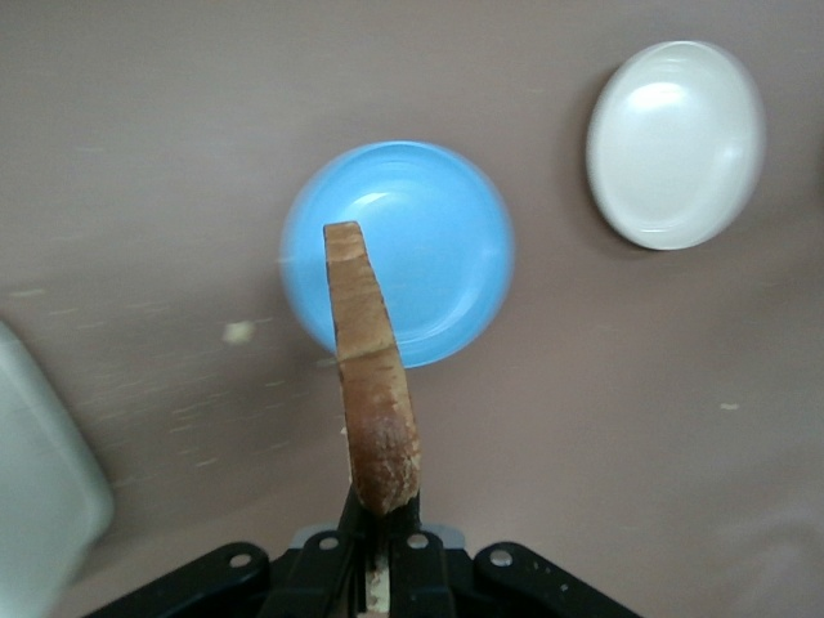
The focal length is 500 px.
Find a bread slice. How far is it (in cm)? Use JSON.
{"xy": [381, 431], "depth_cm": 12.7}
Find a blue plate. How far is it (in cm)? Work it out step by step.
Position in the image: (433, 219)
Endpoints: (284, 227), (510, 274)
Apparent span = sqrt((510 - 284)^2 + (274 - 227)^2) = 231 px
Actual span ≈ 21.2 cm
Depth = focal length * actual span / apparent span = 500 * 21.2 / 231 = 45.9 cm
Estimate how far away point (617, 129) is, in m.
0.486
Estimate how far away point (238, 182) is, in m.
0.415
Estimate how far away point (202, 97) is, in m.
0.395
